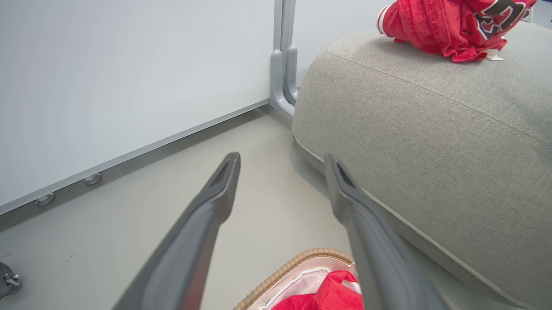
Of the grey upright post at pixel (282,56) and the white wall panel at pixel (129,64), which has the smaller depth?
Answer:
The white wall panel.
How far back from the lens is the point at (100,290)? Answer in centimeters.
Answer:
30.4 cm.
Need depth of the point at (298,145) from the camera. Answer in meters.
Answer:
0.486 m.
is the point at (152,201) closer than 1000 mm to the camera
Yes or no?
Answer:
Yes.
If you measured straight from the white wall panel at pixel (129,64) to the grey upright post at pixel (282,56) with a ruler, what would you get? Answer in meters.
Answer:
0.406 m.
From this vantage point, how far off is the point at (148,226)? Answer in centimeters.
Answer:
39.0 cm.
